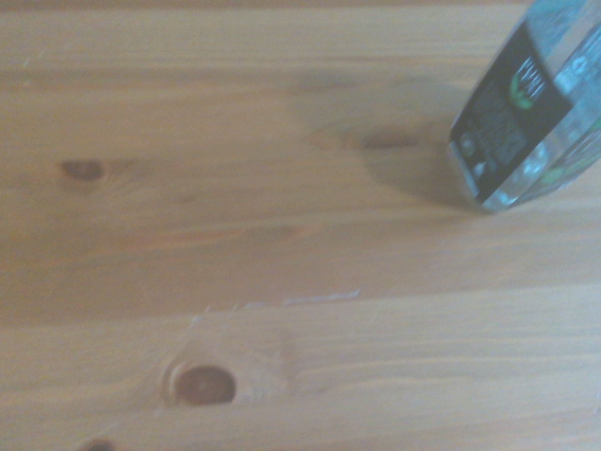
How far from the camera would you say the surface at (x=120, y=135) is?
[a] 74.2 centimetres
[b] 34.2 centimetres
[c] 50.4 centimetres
b
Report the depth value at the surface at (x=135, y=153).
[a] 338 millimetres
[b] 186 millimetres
a
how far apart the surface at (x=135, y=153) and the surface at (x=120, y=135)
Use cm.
1.5 centimetres
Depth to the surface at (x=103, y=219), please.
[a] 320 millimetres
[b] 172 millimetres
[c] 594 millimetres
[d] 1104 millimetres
a
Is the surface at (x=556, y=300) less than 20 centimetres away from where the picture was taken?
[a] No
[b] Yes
a
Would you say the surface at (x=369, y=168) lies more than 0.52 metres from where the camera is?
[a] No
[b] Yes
a
